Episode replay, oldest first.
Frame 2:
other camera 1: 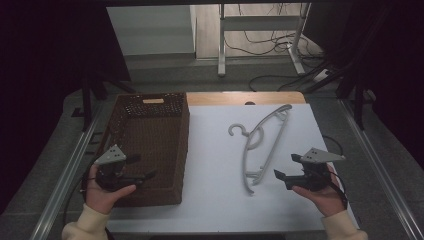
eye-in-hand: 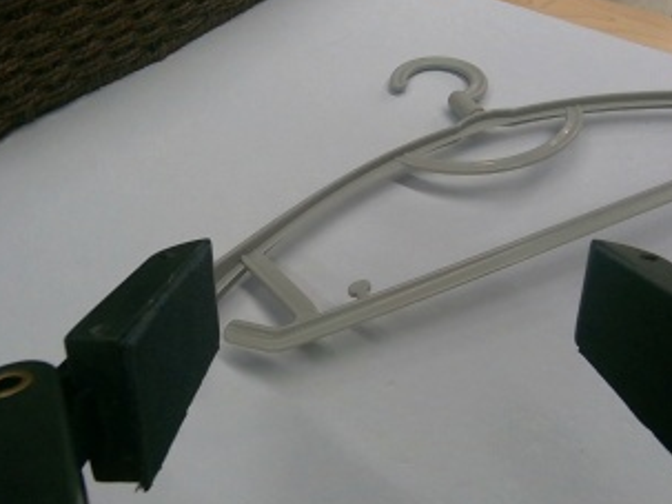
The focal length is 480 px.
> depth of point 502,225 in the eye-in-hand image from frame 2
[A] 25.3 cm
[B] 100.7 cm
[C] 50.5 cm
[A] 25.3 cm
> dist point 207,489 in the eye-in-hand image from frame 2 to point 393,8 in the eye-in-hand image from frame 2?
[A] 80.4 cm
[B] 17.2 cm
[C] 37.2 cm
[C] 37.2 cm
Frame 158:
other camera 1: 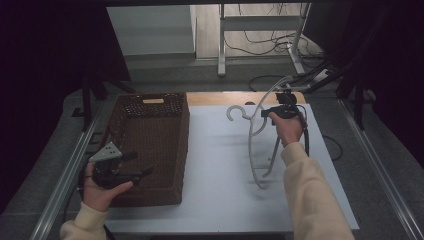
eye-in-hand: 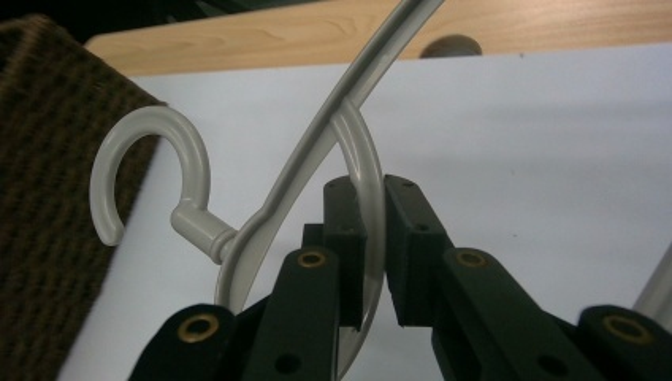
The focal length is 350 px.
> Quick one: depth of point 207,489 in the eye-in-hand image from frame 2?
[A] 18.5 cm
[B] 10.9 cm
[A] 18.5 cm
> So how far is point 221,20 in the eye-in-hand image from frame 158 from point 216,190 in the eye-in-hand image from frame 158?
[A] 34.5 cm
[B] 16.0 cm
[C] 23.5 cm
[C] 23.5 cm
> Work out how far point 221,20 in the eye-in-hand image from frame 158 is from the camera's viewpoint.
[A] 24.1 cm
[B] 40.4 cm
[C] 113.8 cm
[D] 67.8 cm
[B] 40.4 cm
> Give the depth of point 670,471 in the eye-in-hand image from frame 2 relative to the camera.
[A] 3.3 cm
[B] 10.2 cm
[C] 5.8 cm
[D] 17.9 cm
[D] 17.9 cm
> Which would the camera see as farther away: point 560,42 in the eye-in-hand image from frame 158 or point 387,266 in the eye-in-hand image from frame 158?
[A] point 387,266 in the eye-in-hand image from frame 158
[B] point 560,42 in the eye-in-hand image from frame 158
[B] point 560,42 in the eye-in-hand image from frame 158
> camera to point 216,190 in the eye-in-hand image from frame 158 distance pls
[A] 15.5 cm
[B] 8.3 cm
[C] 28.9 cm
[C] 28.9 cm
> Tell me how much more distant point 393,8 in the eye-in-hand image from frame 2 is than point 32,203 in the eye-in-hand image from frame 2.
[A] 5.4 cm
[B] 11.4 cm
[B] 11.4 cm
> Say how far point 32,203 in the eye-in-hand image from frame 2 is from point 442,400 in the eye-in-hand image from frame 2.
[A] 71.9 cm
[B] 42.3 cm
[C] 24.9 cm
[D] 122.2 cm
[C] 24.9 cm
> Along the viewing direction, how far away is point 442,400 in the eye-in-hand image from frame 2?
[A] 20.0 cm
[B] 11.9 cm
[A] 20.0 cm
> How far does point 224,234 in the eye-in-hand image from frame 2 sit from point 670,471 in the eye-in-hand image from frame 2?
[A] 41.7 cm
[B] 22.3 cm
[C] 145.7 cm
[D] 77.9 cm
[B] 22.3 cm
